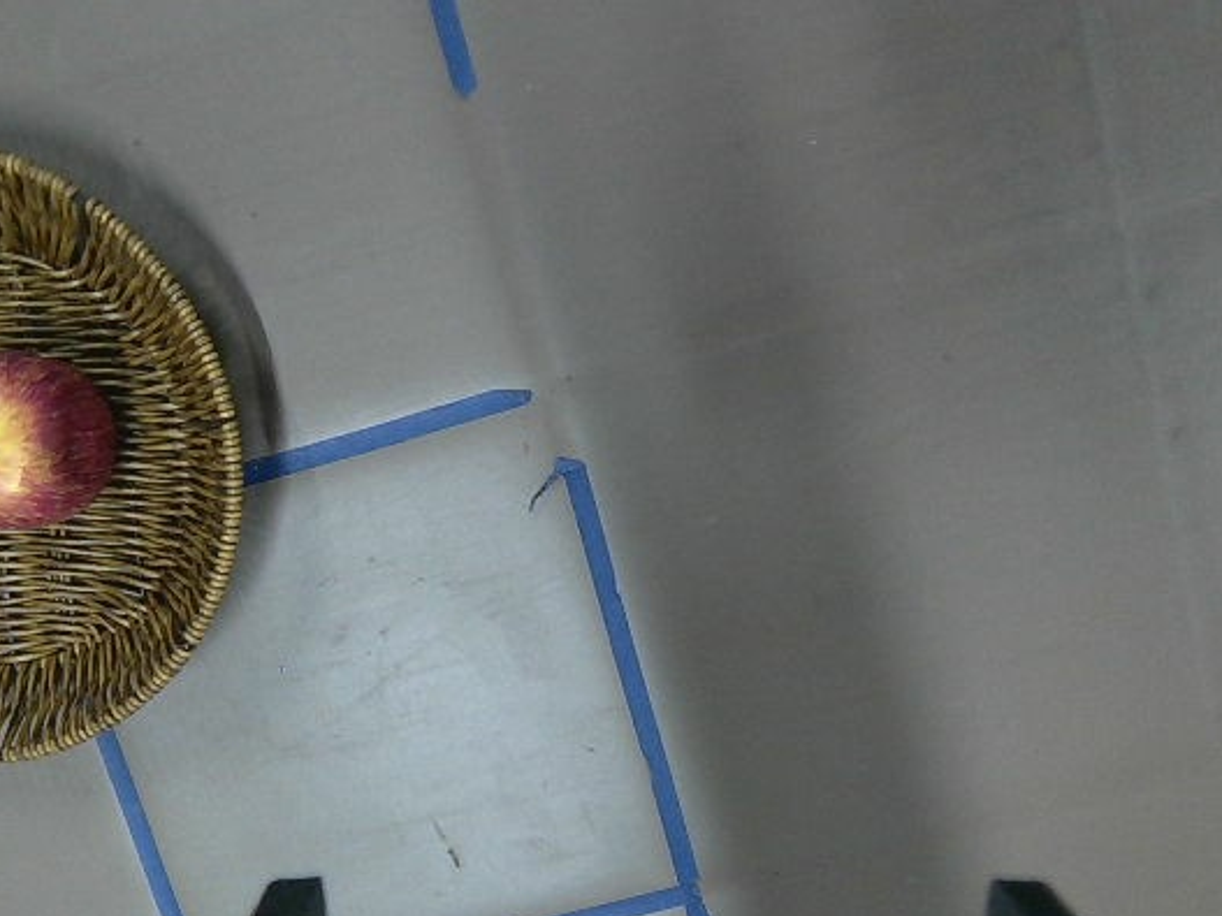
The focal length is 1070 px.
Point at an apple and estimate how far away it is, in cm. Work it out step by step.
Position in the image: (10, 427)
Endpoints: (12, 351), (12, 527)
Apparent size = 527 - 351 = 176 px
Actual size ≈ 6.5 cm
Distance from the camera = focal length * actual size / apparent size = 1070 * 6.5 / 176 = 39.5 cm
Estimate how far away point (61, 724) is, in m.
0.442
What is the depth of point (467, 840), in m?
0.479
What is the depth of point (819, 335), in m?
0.437
